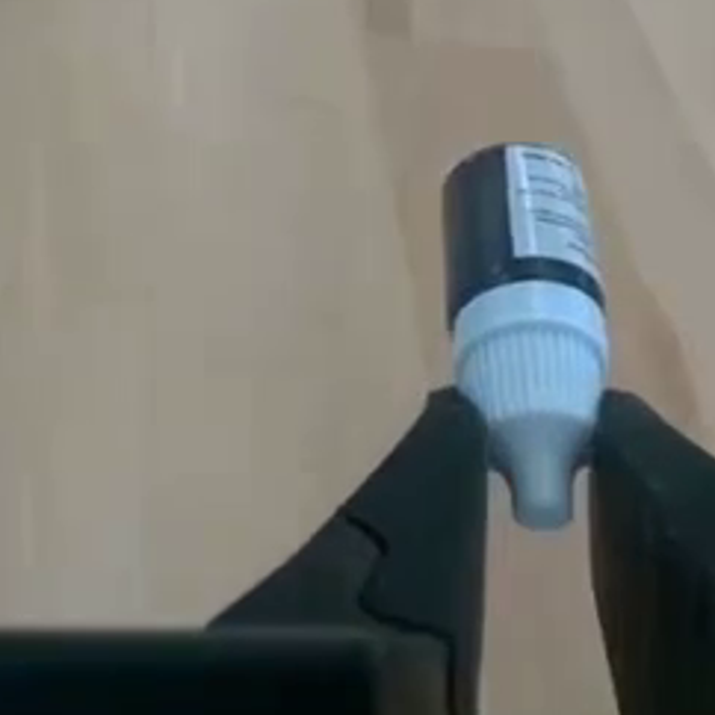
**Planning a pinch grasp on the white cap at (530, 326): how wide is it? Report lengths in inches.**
around 0.5 in

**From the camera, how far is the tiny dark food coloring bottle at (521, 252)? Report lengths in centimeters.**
around 10.9 cm

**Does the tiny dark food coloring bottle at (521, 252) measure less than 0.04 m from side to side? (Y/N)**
Y

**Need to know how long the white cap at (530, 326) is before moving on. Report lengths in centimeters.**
around 2.6 cm

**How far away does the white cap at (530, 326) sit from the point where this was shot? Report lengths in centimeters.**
around 10.2 cm

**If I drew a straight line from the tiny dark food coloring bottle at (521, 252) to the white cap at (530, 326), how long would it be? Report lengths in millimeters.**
around 11 mm

